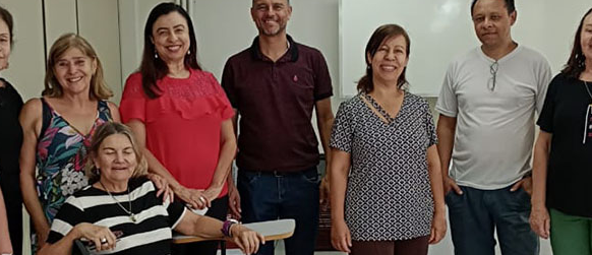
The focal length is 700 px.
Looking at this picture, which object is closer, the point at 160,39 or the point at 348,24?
the point at 160,39

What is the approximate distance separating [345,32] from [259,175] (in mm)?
3080

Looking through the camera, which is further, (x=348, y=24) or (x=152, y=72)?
(x=348, y=24)

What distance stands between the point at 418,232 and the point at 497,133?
579 mm

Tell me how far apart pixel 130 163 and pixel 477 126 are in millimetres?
1489

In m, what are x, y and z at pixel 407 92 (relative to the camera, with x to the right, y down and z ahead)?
(0.45, -0.14, 2.87)

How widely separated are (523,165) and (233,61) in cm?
133

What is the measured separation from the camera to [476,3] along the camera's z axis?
3.08 m

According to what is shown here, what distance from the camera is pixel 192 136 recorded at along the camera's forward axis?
2.78 meters

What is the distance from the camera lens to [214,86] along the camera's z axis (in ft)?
9.50

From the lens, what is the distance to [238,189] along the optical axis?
317cm

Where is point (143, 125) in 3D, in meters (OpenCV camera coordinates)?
(-0.61, -0.01, 2.76)

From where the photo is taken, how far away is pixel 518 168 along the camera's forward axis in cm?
303

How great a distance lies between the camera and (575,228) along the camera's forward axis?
9.26ft

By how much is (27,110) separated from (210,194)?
78 cm

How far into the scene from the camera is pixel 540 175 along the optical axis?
9.63ft

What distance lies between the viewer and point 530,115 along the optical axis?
3065 millimetres

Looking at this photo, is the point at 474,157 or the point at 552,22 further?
the point at 552,22

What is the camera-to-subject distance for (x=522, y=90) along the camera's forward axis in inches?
118

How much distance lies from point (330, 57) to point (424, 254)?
11.3 feet

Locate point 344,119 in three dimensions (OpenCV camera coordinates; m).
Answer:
(0.19, -0.03, 2.79)
